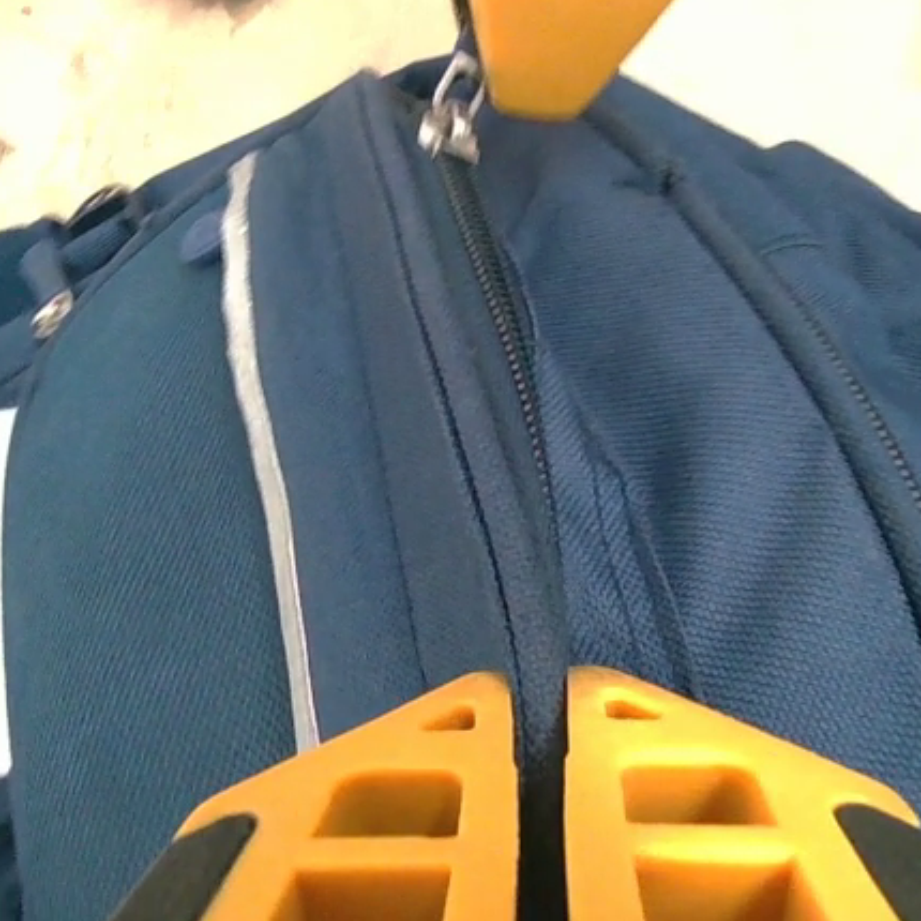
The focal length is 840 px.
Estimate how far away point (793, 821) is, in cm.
6.1
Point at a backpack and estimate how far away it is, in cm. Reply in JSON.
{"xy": [817, 542], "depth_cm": 11.1}
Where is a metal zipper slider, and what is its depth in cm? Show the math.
Pixel: (448, 121)
Endpoints: (447, 152), (458, 52)
Apparent size = sqrt((458 - 447)^2 + (152 - 52)^2) = 101 px
Physical size: about 1.5 cm
Distance from the camera = focal length * physical size / apparent size = 840 * 1.5 / 101 = 12.5 cm
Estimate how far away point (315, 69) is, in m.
0.370
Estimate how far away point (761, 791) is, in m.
0.065
